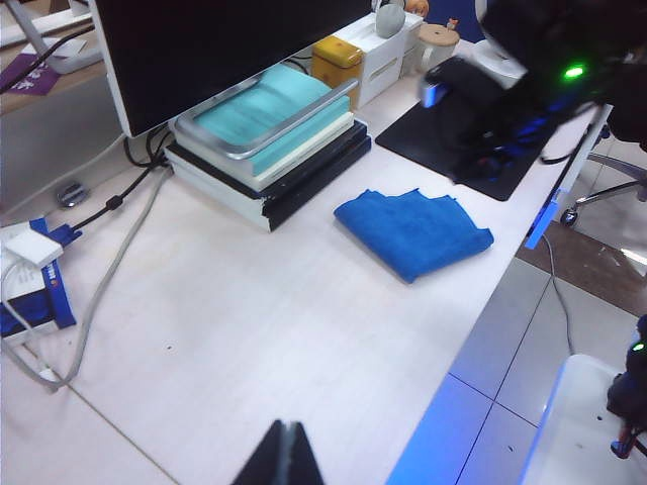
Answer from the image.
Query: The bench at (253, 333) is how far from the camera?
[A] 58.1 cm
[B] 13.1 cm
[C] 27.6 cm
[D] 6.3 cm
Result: A
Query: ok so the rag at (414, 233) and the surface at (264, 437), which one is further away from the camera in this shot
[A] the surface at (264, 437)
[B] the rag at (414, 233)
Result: B
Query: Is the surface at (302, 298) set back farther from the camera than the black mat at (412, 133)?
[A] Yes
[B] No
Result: B
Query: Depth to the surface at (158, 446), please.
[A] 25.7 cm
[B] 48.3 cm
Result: B
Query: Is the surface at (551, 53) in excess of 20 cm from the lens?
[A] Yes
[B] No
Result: A
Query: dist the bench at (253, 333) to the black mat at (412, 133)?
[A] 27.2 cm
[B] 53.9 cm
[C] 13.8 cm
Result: B
